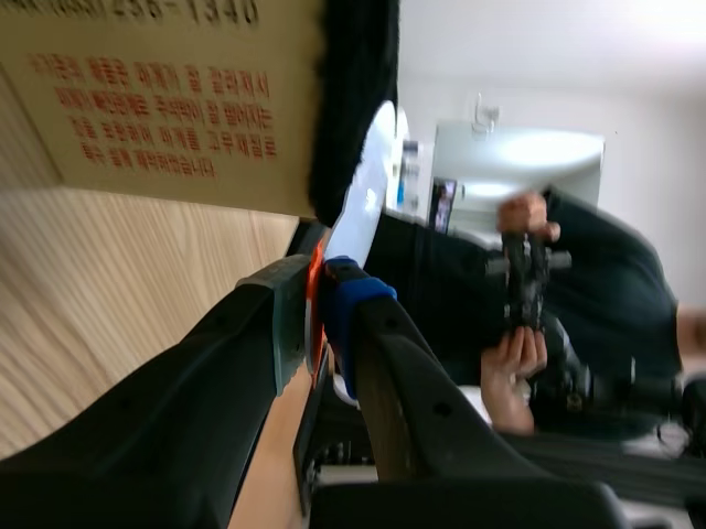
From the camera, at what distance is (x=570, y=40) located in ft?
5.701

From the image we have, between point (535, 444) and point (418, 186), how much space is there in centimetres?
190.8

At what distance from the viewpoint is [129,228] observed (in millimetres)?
198

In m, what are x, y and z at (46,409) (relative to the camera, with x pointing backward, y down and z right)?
(-0.165, 0.057, -0.122)

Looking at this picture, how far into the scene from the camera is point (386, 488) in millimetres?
44

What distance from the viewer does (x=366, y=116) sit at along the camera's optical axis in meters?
0.117

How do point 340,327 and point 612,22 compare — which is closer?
point 340,327

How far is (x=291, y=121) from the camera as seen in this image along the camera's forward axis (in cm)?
11.7

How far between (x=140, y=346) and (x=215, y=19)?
17.3 cm

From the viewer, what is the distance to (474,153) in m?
2.460

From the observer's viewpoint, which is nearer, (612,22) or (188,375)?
(188,375)

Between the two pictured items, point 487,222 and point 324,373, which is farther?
point 487,222

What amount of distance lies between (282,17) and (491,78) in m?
2.362

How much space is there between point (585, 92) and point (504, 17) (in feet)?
2.494

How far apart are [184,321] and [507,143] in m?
2.421

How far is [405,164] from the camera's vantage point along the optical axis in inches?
94.13

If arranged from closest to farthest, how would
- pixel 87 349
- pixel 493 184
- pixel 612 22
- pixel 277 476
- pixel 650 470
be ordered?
pixel 87 349 → pixel 277 476 → pixel 650 470 → pixel 612 22 → pixel 493 184

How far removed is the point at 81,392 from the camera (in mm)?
182

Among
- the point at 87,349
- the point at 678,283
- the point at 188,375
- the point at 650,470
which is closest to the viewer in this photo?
the point at 188,375

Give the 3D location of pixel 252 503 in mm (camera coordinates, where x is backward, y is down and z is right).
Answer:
(-436, 247, -110)

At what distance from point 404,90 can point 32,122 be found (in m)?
2.429

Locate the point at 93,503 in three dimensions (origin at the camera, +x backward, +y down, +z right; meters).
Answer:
(-0.042, 0.024, -0.026)

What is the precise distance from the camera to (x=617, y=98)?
7.098 feet
